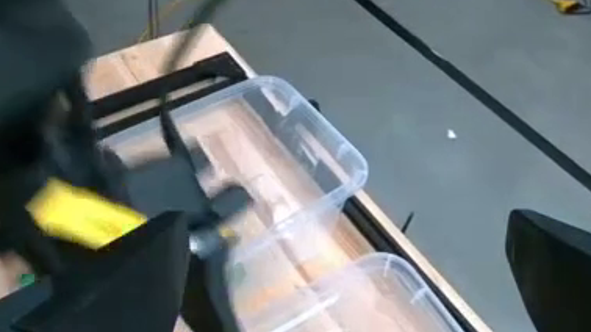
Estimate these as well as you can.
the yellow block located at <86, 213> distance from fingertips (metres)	0.164
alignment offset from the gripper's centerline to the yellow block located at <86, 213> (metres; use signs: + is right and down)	-0.111, 0.055
